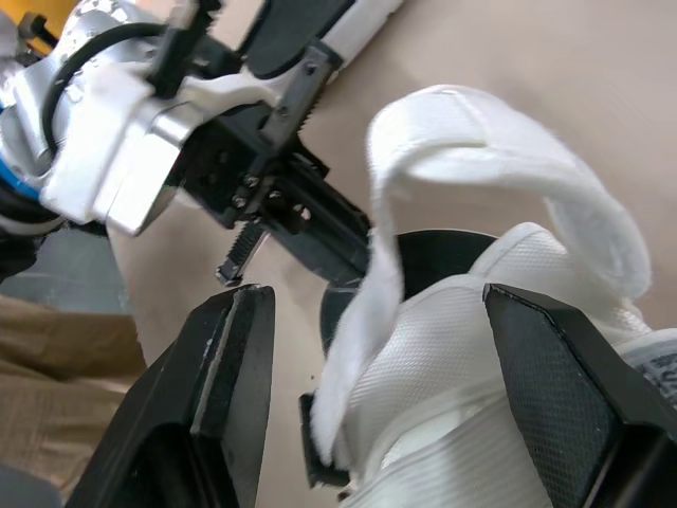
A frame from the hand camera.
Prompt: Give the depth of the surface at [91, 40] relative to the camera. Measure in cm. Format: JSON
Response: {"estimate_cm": 16.5}

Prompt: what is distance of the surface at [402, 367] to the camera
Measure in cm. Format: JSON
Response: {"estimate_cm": 11.9}

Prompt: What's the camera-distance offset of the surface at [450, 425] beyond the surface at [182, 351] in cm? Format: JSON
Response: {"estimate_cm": 3.3}

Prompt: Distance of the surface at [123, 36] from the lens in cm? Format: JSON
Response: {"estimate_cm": 16.6}

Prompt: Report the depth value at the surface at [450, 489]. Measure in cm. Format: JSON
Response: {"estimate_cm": 9.2}

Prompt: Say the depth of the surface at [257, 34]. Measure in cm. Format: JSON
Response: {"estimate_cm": 27.9}

